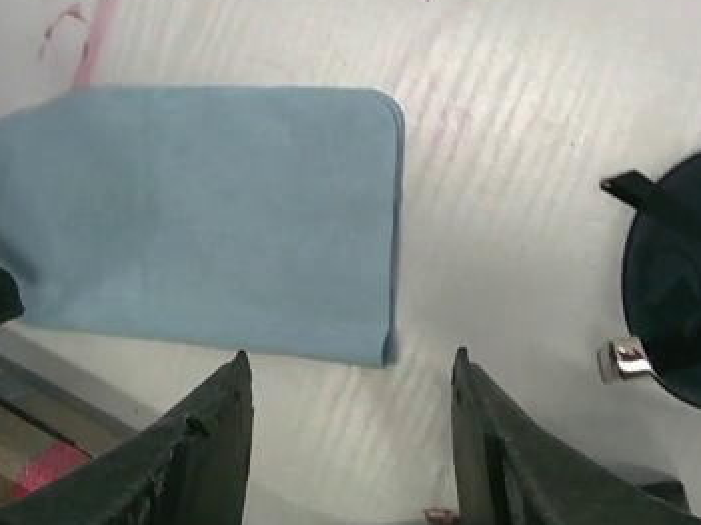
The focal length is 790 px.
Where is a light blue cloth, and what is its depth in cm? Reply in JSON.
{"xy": [188, 214], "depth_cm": 21.4}
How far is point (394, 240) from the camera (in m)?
0.19
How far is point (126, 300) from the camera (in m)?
0.22
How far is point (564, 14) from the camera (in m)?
0.17
